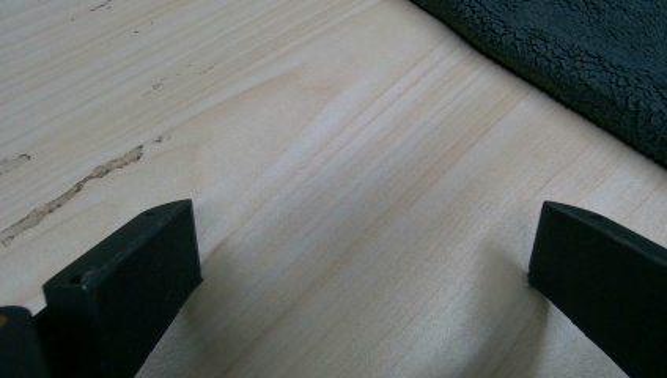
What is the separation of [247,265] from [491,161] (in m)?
0.085

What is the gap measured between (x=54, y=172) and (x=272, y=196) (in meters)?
0.073

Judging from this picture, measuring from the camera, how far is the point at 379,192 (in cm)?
10.8

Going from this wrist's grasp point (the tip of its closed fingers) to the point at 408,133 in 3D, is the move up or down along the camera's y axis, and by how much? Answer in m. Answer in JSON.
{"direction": "up", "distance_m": 0.027}

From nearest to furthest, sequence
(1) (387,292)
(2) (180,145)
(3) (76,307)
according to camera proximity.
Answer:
(3) (76,307), (1) (387,292), (2) (180,145)

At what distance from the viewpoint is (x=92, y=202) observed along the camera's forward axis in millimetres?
106

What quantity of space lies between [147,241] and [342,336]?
0.053 metres

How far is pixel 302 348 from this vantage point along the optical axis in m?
0.088

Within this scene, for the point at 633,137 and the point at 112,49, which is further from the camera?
the point at 112,49

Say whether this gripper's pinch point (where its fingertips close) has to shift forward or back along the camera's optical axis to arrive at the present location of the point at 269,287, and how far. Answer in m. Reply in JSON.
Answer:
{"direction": "back", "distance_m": 0.018}

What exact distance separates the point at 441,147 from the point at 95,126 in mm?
121

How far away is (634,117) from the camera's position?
0.111 meters

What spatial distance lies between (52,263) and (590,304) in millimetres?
137

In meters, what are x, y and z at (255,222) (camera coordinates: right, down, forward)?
(-0.024, 0.010, 0.104)

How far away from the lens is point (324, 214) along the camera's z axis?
0.344ft

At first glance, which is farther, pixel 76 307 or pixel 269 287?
pixel 269 287

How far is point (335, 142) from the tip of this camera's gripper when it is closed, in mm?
25

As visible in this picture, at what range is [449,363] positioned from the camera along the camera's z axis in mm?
87

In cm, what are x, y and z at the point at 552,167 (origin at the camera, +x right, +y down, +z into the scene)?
(7.3, -0.7, 11.3)

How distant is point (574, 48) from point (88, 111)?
0.575ft

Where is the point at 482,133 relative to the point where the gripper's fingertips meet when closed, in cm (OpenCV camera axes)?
(4.2, -2.7, 0.5)

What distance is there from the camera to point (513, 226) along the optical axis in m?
0.103

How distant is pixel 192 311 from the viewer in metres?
0.092

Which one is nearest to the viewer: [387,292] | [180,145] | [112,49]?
[387,292]

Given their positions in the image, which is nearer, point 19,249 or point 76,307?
point 76,307

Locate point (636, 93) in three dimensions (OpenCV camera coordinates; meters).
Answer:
(0.099, -0.031, 0.111)

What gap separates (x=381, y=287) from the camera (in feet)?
0.312
